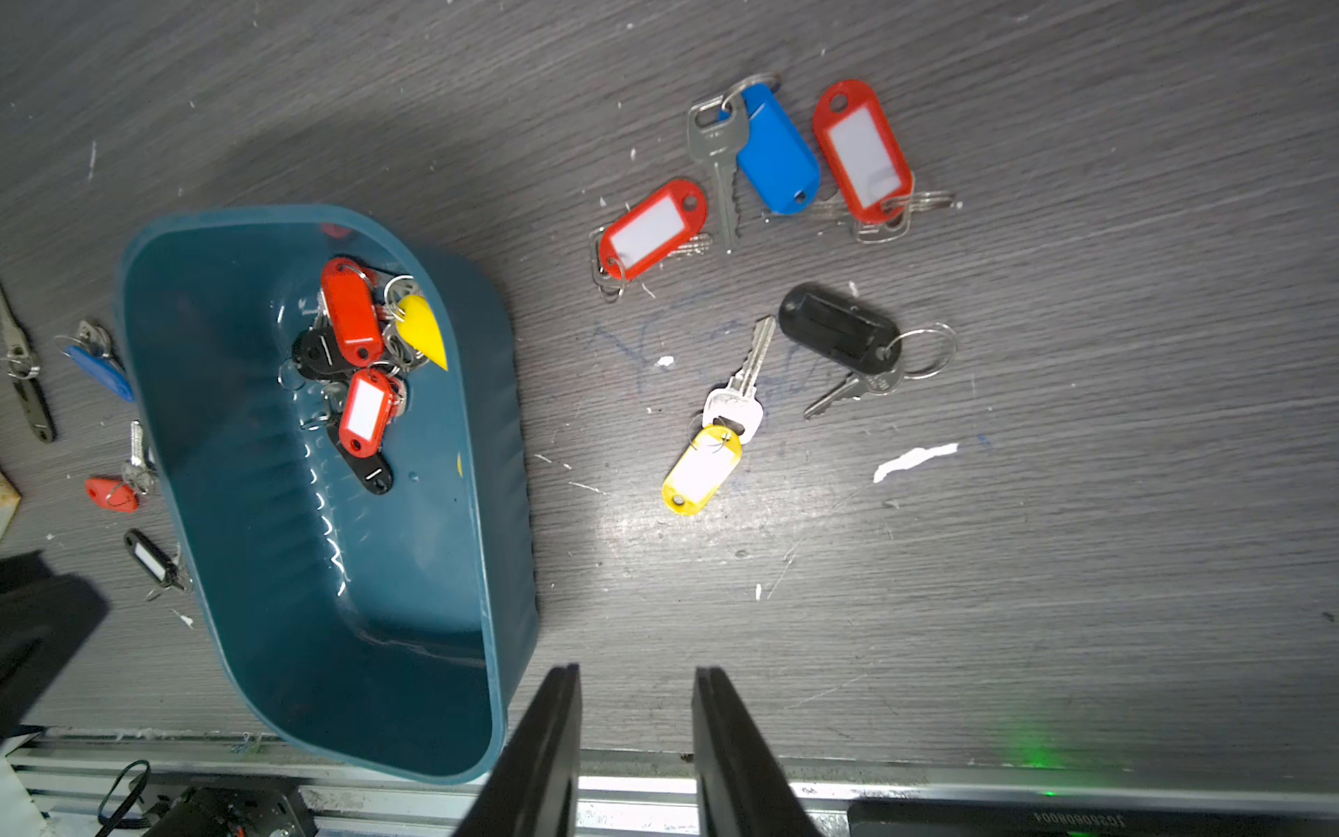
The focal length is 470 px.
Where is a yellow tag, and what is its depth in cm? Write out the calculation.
Position in the image: (708, 460)
Opposite edges: (671, 509), (732, 430)
Apparent size = sqrt((732 - 671)^2 + (509 - 430)^2) = 100 px
True size ≈ 4.9 cm
Depth = focal length * true size / apparent size = 470 * 4.9 / 100 = 23.0 cm
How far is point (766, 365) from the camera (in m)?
0.203
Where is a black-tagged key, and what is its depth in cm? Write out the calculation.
Position in the image: (825, 321)
Opposite edges: (782, 302), (899, 355)
Apparent size = sqrt((899 - 782)^2 + (355 - 302)^2) = 128 px
True size ≈ 4.9 cm
Depth = focal length * true size / apparent size = 470 * 4.9 / 128 = 18.0 cm
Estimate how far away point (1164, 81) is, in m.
0.148
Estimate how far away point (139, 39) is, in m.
0.240
